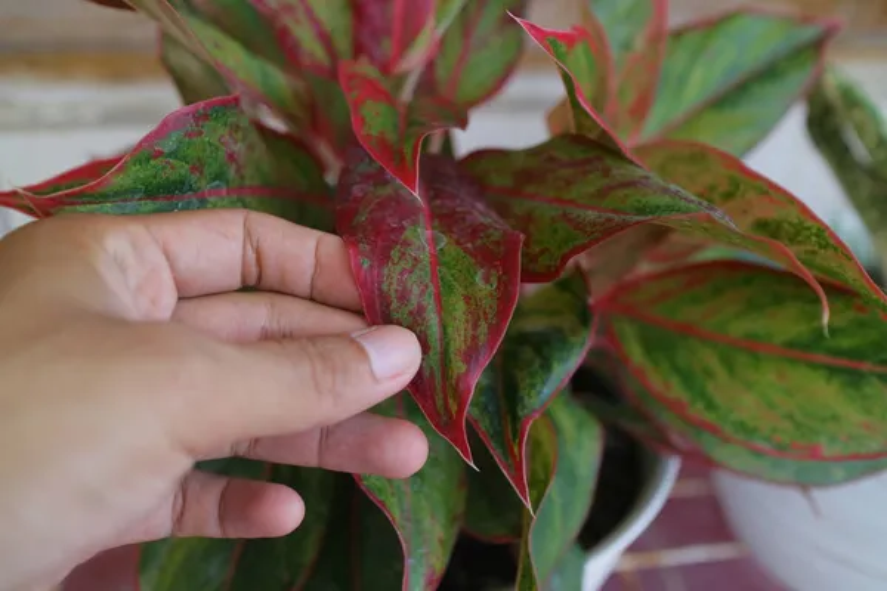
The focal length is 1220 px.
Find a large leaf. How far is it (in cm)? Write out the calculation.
Location: (596, 204)
Edge pixels: (463, 166), (821, 290)
Span in the image = √((821 − 463)² + (290 − 166)²) = 379 px
Real span ≈ 13.0 cm
Distance from the camera = focal length × real span ÷ span in the image = 1220 × 13.0 ÷ 379 = 41.8 cm
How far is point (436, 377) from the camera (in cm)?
38.3
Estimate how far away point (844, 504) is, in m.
0.51
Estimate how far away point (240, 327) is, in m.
0.43
